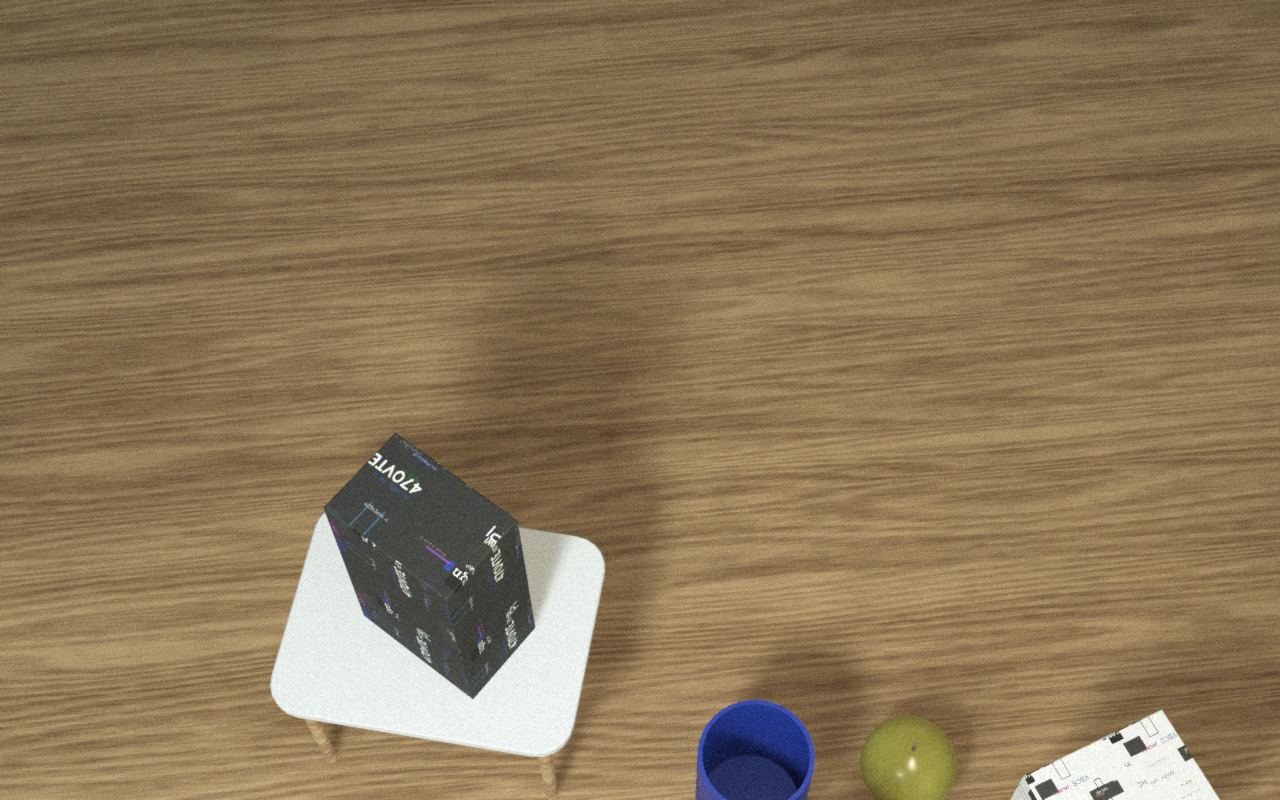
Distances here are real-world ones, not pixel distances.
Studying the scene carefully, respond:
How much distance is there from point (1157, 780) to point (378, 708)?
0.480 metres

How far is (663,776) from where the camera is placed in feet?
4.090

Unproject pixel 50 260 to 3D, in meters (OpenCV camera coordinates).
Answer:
(-0.483, -0.114, 1.468)

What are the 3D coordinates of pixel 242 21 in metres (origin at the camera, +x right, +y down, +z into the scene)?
(-0.353, -0.336, 1.592)

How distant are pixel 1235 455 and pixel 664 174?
510mm

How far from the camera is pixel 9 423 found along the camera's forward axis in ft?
4.569

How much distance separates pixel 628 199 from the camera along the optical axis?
58.69 inches

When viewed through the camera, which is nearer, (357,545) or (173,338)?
(357,545)

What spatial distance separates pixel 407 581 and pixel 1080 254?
692 millimetres

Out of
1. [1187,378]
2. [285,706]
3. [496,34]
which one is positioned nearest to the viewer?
[285,706]

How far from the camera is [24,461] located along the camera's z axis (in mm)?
1376

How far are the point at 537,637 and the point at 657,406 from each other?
289 millimetres

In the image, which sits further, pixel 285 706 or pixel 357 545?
pixel 285 706

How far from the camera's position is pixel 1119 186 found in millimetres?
1491

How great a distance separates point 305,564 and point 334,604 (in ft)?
0.118

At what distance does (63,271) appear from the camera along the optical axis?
1462mm

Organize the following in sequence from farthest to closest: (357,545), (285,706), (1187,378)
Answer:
(1187,378)
(285,706)
(357,545)

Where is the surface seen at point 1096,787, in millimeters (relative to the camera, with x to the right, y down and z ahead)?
(272, 231, 1066)

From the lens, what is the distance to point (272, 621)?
1.308 metres

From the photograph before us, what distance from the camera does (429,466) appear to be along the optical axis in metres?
1.039

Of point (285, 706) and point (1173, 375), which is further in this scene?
point (1173, 375)

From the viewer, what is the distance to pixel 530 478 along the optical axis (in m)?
1.363

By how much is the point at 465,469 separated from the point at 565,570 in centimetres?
21.3
